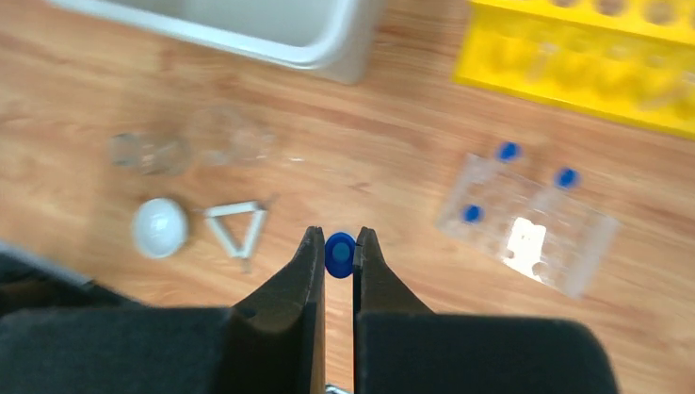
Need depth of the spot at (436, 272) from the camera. Approximately 39 centimetres
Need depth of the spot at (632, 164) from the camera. Approximately 35 centimetres
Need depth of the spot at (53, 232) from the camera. Approximately 52 centimetres
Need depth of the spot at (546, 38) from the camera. Approximately 32 centimetres
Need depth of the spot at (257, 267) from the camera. Approximately 44 centimetres
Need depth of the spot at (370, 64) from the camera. Approximately 42 centimetres
